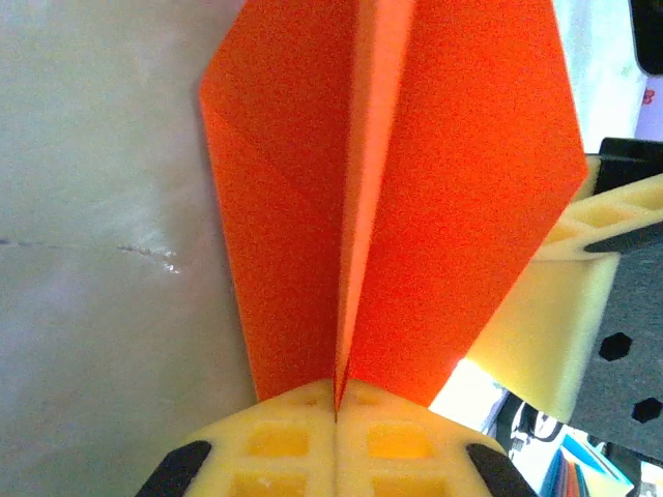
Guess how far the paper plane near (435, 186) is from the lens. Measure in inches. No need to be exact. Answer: 3 in
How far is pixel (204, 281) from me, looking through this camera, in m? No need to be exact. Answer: 0.07 m
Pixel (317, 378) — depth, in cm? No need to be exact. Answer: 9 cm
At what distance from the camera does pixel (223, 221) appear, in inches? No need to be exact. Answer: 3 in
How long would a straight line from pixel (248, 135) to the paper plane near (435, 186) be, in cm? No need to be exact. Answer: 3 cm
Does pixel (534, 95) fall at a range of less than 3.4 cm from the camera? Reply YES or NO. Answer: NO
